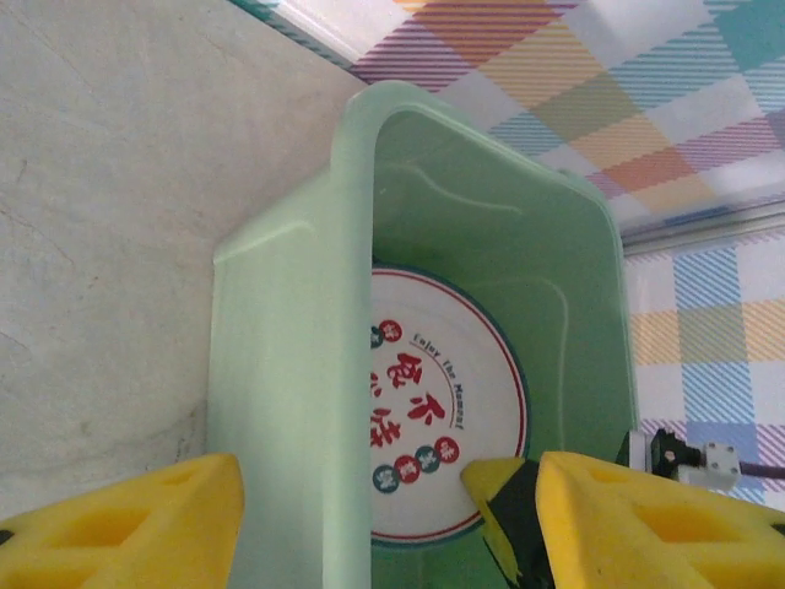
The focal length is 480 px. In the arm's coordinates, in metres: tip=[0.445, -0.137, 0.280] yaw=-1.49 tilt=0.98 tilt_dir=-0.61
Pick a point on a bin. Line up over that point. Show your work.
Bin: pixel (418, 189)
Where the gripper would land: (79, 438)
Offset right in the image ≈ 0.136 m
Offset up in the image ≈ 0.148 m
Image right, in the arm's axes = (cos(yaw), sin(yaw)) = (cos(-1.49), sin(-1.49)) = (0.081, -0.997)
Image up, in the arm's axes = (-sin(yaw), cos(yaw)) = (0.997, 0.081)
Move = offset right × image right + offset up × image up = 0.136 × (0.081, -0.997) + 0.148 × (0.997, 0.081) = (0.159, -0.124) m
New position = tip + move = (0.445, -0.137) + (0.159, -0.124) = (0.604, -0.261) m
Length of the move = √(0.159² + (-0.124)²) = 0.202 m
Lined up already (within 0.02 m)? 0.202 ≥ 0.02, so no
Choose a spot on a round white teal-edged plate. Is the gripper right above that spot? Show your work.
Round white teal-edged plate: pixel (448, 383)
Where the gripper would land: (79, 438)
Offset right in the image ≈ 0.184 m
Offset up in the image ≈ 0.033 m
Image right, in the arm's axes = (cos(yaw), sin(yaw)) = (cos(-1.49), sin(-1.49)) = (0.081, -0.997)
Image up, in the arm's axes = (-sin(yaw), cos(yaw)) = (0.997, 0.081)
Move = offset right × image right + offset up × image up = 0.184 × (0.081, -0.997) + 0.033 × (0.997, 0.081) = (0.048, -0.181) m
New position = tip + move = (0.445, -0.137) + (0.048, -0.181) = (0.493, -0.318) m
Length of the move = √(0.048² + (-0.181)²) = 0.187 m
Lined up (within 0.02 m)? 0.187 ≥ 0.02, so no
